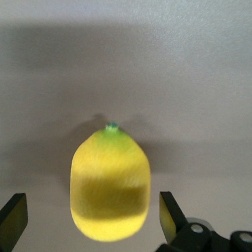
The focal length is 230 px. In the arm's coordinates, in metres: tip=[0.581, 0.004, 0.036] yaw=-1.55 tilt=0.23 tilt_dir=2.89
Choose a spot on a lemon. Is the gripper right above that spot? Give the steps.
Lemon: pixel (110, 188)
Going straight down, the gripper lands at: (93, 195)
Error right in the picture ~ 0.013 m
Error up in the picture ~ 0.019 m
Picture right, in the arm's axes = (cos(yaw), sin(yaw)) = (cos(-1.55), sin(-1.55)) = (0.021, -1.000)
Picture up, in the arm's axes = (-sin(yaw), cos(yaw)) = (1.000, 0.021)
Move = error right * picture right + error up * picture up = 0.013 * (0.021, -1.000) + 0.019 * (1.000, 0.021) = (0.019, -0.013) m
New position = tip + move = (0.581, 0.004) + (0.019, -0.013) = (0.600, -0.009) m
Length of the move = sqrt(0.019**2 + (-0.013)**2) = 0.023 m
Lined up (within 0.02 m)? 0.023 >= 0.02, so no
